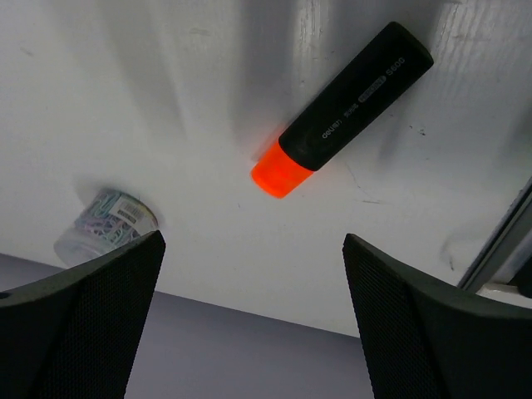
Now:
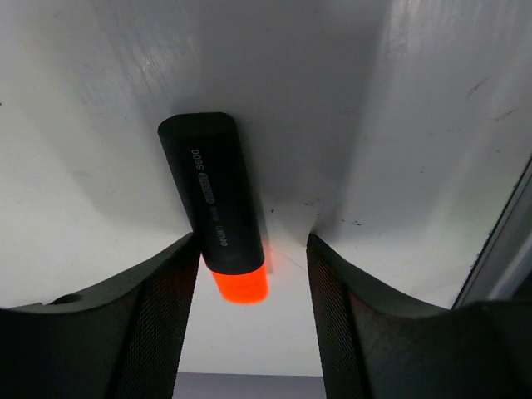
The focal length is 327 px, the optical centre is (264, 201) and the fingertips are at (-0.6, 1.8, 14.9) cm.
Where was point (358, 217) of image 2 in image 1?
[426, 126]
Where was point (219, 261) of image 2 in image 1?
[300, 145]
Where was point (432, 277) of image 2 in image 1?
[461, 226]
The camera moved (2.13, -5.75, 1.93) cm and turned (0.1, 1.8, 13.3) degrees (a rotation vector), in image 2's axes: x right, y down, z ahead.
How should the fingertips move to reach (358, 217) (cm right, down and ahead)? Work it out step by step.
In image 1: (426, 126)
Lens distortion: small
Without the rotation = (426, 126) rotated by (-0.1, -1.8, -13.3) degrees = (392, 94)
Parallax in y = 94 - 217 = -123 px
Pixels from centre = 94 - 201 = -107 px
Depth = (focal length * move down - pixels from centre * move ahead) / parallax = (327 * (-5.75) - (-107) * 1.93) / (-123) = (-1880.25 - (-206.51)) / (-123) = -1673.74 / (-123) = 13.6 cm
Right of the camera = (x - centre x) * depth / focal length = (358 - 264) * 13.6 / 327 = 3.9 cm
Down from the camera = (y - centre y) * depth / focal length = (217 - 201) * 13.6 / 327 = 0.7 cm
Offset = (right, down, depth) - fingertips = (3.9, 0.7, 13.6) - (-0.6, 1.8, 14.9) = (4.5, -1.1, -1.3) cm
Would the fingertips close on that exact spot? maybe
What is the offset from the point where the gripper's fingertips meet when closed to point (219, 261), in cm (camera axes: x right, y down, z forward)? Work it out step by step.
In image 1: (300, 145)
Lens distortion: small
Without the rotation = (300, 145) rotated by (-0.1, -1.8, -13.3) degrees = (276, 140)
Parallax in y = 140 - 261 = -121 px
Pixels from centre = 140 - 201 = -61 px
Depth = (focal length * move down - pixels from centre * move ahead) / parallax = (327 * (-5.75) - (-61) * 1.93) / (-121) = (-1880.25 - (-117.73)) / (-121) = -1762.52 / (-121) = 14.6 cm
Right of the camera = (x - centre x) * depth / focal length = (219 - 264) * 14.6 / 327 = -2.0 cm
Down from the camera = (y - centre y) * depth / focal length = (261 - 201) * 14.6 / 327 = 2.7 cm
Offset = (right, down, depth) - fingertips = (-2.0, 2.7, 14.6) - (-0.6, 1.8, 14.9) = (-1.4, 0.9, -0.3) cm
Would the fingertips close on that exact spot? yes
